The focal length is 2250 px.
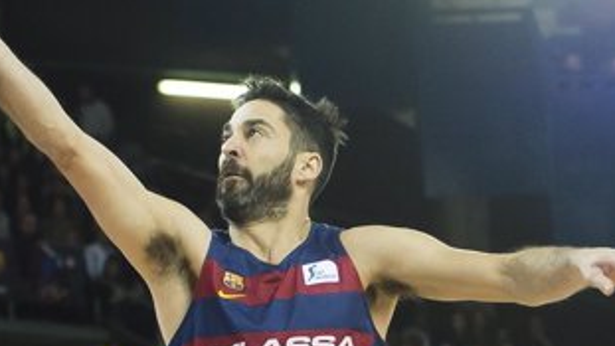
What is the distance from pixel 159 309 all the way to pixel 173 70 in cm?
2204

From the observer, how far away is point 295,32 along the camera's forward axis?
22.7 meters

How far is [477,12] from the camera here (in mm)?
22268

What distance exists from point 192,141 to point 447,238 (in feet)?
11.7

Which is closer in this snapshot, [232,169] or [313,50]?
[232,169]

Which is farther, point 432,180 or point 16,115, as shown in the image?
point 432,180

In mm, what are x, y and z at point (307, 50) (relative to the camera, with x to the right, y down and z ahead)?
(0, -1236, 22699)

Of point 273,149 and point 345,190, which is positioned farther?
point 345,190

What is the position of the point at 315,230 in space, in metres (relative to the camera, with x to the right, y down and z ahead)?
(0.02, 0.15, 6.02)

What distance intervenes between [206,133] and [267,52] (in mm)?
2909

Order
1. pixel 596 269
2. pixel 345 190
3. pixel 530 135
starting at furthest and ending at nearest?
1. pixel 345 190
2. pixel 530 135
3. pixel 596 269

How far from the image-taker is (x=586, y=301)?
2839 cm

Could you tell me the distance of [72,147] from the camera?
18.6 feet

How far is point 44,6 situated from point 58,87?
1.25m

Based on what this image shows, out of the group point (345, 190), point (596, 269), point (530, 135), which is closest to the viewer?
point (596, 269)

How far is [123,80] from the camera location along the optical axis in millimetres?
27781

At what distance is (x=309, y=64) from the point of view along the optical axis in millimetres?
22683

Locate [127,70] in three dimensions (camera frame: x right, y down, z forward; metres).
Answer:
(-2.22, -1.27, 27.78)

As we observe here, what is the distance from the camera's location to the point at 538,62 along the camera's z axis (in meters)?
21.9

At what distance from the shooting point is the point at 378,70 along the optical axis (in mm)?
22628

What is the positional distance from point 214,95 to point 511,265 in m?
22.3

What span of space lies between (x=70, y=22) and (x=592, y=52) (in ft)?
24.4

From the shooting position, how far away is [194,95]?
27946mm
